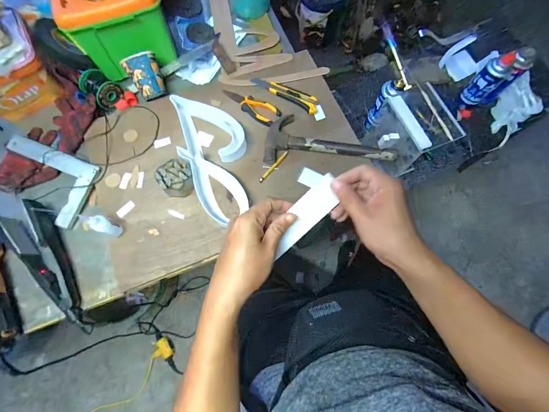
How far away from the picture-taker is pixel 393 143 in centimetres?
64.5

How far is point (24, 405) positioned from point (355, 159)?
5.168 feet

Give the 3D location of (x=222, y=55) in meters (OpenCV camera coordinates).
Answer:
(-0.134, -0.390, 0.703)

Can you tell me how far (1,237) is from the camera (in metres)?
0.569

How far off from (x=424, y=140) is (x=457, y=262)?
3.380 feet

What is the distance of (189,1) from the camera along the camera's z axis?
78.7cm

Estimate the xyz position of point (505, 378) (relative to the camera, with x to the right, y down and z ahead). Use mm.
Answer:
(239, 178, 282)

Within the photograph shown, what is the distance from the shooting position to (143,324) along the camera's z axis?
3.758ft

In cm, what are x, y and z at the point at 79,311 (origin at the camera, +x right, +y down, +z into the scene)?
(-38.9, 21.0, 54.4)

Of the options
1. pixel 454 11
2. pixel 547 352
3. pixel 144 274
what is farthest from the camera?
pixel 454 11

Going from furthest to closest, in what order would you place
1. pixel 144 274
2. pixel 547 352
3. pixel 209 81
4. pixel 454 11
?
pixel 454 11, pixel 209 81, pixel 144 274, pixel 547 352

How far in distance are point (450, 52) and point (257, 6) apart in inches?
23.72

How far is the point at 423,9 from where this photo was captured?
143.1 centimetres

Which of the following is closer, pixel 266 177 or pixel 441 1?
pixel 266 177

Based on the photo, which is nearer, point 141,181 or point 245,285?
point 245,285

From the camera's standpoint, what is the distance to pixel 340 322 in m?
0.450

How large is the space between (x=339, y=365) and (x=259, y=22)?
965mm

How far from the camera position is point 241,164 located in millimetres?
624

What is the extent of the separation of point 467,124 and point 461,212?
0.646 metres

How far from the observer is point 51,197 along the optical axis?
0.608 metres

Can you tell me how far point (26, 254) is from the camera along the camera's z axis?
55.9 centimetres

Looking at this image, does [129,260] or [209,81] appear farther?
[209,81]

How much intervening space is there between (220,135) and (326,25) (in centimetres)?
110.0
